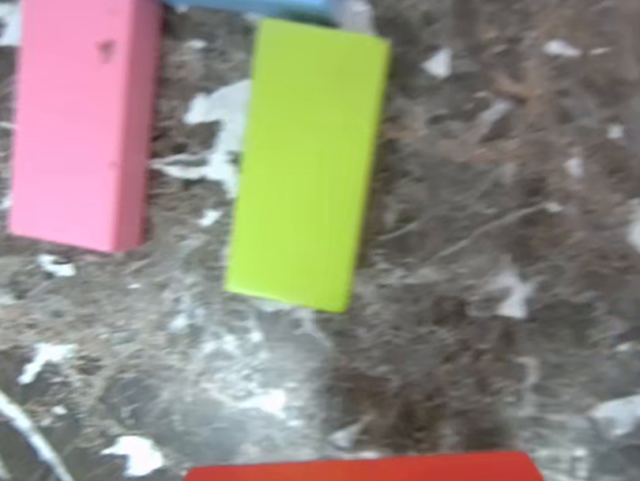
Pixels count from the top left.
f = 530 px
<question>Is the green block at pixel column 316, row 70 too wide to be grasped by fingers that can open only to 1 cm?</question>
<answer>yes</answer>
<question>Compared with the green block at pixel column 316, row 70, is the pink block at pixel column 90, row 43 on the right or the left in the picture?</question>
<answer>left</answer>
